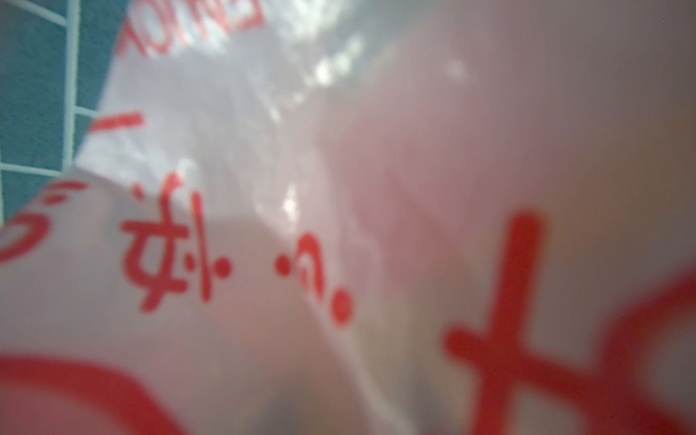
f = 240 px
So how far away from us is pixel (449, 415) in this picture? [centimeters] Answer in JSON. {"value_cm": 7.0}
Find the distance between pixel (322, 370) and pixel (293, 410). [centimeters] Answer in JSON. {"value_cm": 1.6}
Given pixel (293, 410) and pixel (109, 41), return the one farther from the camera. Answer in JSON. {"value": "pixel (109, 41)"}
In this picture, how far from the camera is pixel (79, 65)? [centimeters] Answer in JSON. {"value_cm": 20.7}
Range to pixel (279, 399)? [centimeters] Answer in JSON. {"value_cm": 7.4}
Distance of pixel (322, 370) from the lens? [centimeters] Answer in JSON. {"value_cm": 8.1}
